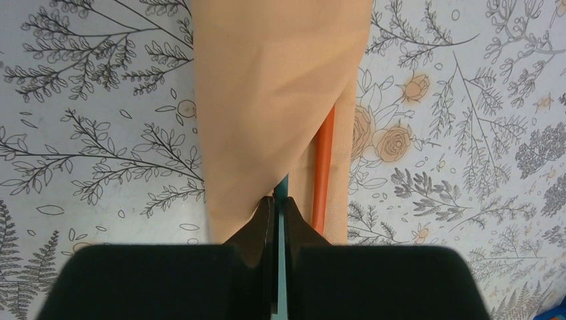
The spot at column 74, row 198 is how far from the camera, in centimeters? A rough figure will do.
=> about 14 cm
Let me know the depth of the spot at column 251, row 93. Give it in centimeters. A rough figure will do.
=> about 12 cm
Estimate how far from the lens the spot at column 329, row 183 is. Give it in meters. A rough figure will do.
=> about 0.17 m
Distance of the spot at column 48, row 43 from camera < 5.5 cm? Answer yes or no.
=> no
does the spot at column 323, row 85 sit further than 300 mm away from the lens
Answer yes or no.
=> no
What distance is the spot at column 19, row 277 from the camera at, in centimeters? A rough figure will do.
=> about 15 cm
